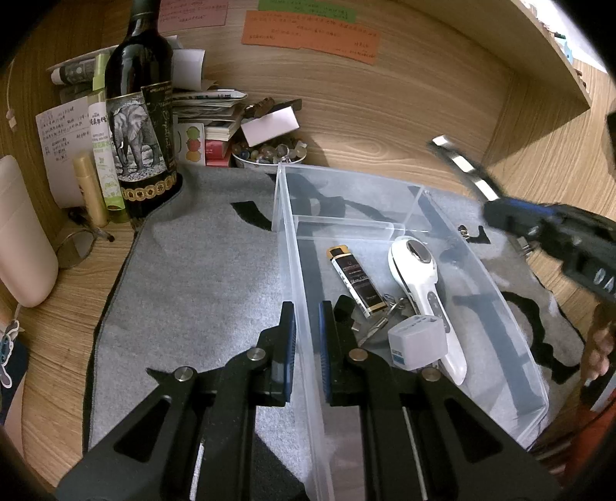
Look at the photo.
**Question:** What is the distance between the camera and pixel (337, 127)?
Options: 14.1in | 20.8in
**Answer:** 14.1in

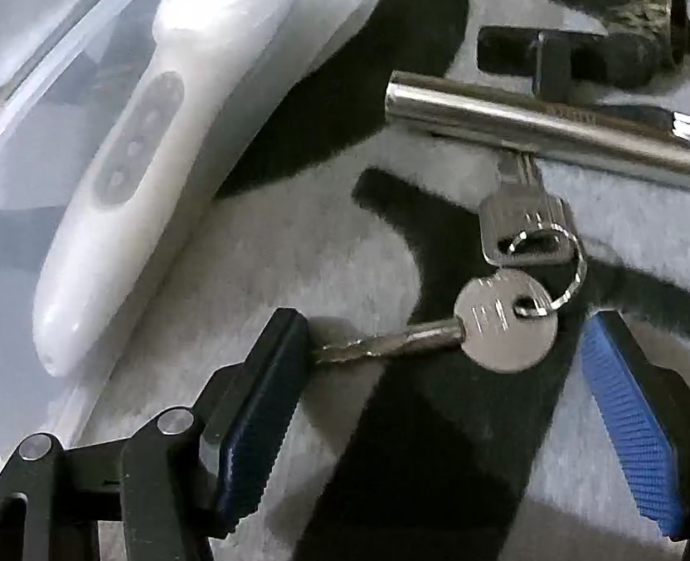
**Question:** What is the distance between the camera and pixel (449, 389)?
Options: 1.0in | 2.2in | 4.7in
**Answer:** 4.7in

